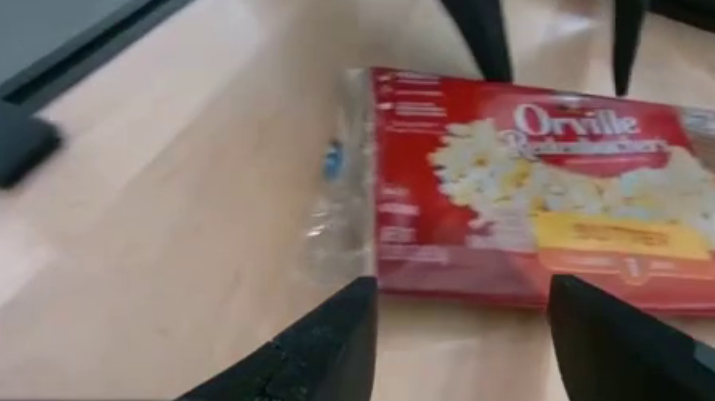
(1) Tell me the distance from the viewpoint to the point at (269, 0). No need to be exact.
Solution: 25cm
(2) How far is the point at (307, 286) from me, looking through this camera? No need to be exact.
Solution: 15cm
(3) Find the distance between the point at (37, 263) and the point at (651, 178). No need to be exact.
Solution: 19cm
(4) Which one is more in the foreground, the point at (188, 157) or the point at (188, 366)?
Solution: the point at (188, 366)
(5) Assess if the point at (37, 263) is at a larger distance from the camera than the point at (651, 178). Return a boolean.
Solution: false
(6) Range to the point at (367, 214)? No need to be exact.
Solution: 16cm
